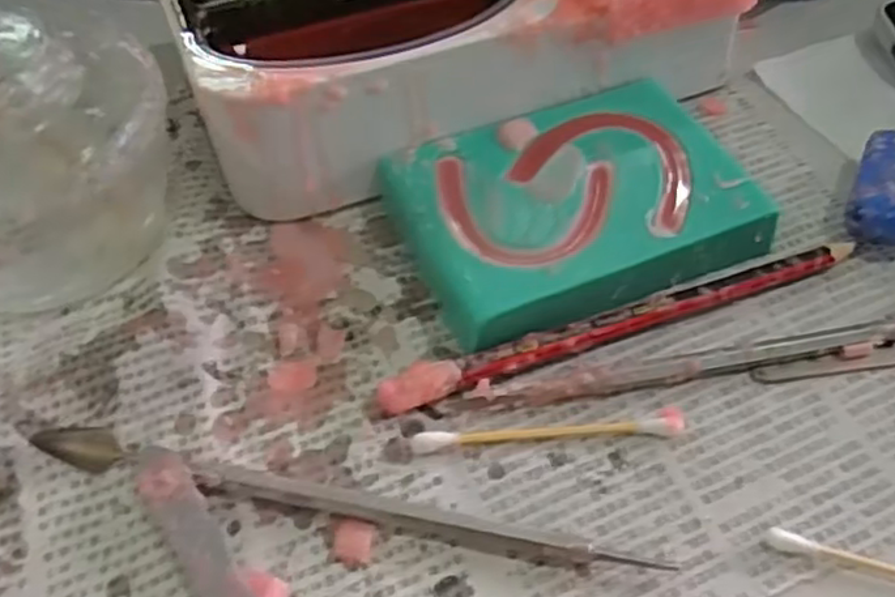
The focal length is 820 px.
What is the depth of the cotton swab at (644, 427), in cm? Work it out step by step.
Edge pixels: (410, 447), (685, 422)
Real span across the line of sight ~ 7.5 cm
Apparent span = sqrt((685 - 410)**2 + (447 - 422)**2) = 276 px
Depth = focal length * real span / apparent span = 820 * 7.5 / 276 = 22.3 cm
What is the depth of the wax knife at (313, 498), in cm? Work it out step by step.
Edge pixels: (31, 437), (676, 567)
Real span across the line of sight ~ 16.6 cm
Apparent span = sqrt((676 - 31)**2 + (567 - 437)**2) = 658 px
Depth = focal length * real span / apparent span = 820 * 16.6 / 658 = 20.7 cm
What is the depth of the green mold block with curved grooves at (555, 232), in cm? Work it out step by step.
Edge pixels: (419, 269), (739, 162)
Real span across the line of sight ~ 11.0 cm
Apparent span = sqrt((739 - 419)**2 + (269 - 162)**2) = 337 px
Depth = focal length * real span / apparent span = 820 * 11.0 / 337 = 26.8 cm
